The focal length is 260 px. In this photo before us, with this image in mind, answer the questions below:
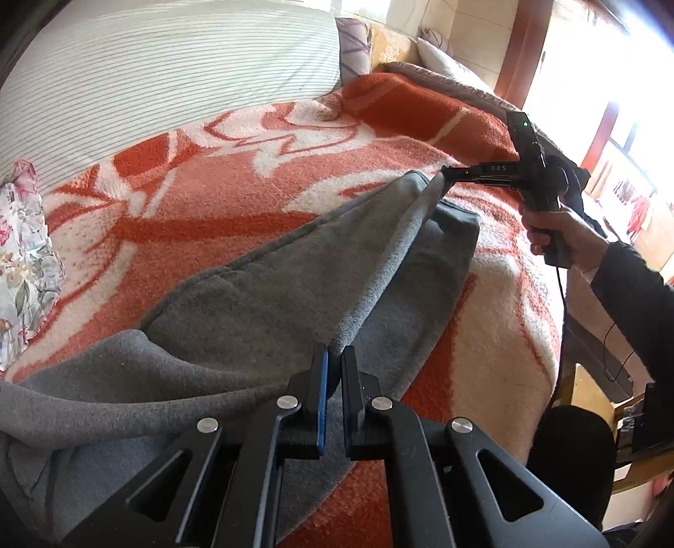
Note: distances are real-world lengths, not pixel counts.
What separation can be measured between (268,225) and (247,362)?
173mm

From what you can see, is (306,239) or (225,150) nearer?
(306,239)

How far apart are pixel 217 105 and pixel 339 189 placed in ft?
1.149

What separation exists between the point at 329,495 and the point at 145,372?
166 mm

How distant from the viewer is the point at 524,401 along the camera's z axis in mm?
184

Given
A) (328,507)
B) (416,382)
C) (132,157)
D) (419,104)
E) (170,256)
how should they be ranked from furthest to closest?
1. (419,104)
2. (132,157)
3. (170,256)
4. (416,382)
5. (328,507)

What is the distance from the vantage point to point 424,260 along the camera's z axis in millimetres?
274

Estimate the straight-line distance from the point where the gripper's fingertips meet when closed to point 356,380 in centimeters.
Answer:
3.9

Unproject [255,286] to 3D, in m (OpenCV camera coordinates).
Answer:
(-0.070, 0.002, 0.227)

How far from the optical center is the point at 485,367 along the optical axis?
21.0 cm

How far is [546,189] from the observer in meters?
0.223

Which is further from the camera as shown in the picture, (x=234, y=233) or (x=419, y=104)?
(x=419, y=104)

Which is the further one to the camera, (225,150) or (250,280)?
(225,150)

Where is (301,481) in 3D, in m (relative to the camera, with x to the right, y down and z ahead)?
(-0.022, 0.138, 0.142)

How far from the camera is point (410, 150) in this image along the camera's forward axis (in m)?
0.482

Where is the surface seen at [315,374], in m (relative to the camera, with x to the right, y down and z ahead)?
(-0.007, 0.035, 0.095)

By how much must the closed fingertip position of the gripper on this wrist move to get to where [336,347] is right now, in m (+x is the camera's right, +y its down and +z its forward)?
(0.002, -0.002, 0.002)

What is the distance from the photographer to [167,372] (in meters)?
0.158

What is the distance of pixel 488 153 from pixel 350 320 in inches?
24.81

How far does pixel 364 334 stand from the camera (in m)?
0.207

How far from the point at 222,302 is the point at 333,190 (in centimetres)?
22.5

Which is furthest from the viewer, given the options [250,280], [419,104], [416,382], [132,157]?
[419,104]

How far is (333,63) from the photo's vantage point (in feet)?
1.801

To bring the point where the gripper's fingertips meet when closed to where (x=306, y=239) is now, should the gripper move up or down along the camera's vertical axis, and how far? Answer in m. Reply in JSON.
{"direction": "up", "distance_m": 0.082}

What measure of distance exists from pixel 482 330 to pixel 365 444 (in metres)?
0.225

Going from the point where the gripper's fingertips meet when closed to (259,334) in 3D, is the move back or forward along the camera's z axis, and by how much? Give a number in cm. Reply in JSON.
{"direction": "forward", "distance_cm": 6.9}

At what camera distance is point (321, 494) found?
138 mm
